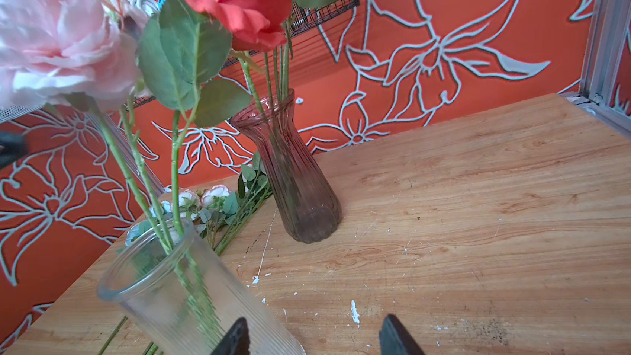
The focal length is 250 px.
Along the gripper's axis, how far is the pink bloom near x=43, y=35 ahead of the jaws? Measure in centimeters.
7.9 cm

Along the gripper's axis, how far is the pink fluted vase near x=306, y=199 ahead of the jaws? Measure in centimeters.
27.5 cm

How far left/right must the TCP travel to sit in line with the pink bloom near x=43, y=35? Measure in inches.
5.1 in to the left

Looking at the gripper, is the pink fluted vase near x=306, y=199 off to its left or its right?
left

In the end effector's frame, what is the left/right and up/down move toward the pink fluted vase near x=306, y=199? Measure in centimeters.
1.1 cm to the left, 10.5 cm down

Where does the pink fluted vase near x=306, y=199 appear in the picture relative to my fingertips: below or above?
above

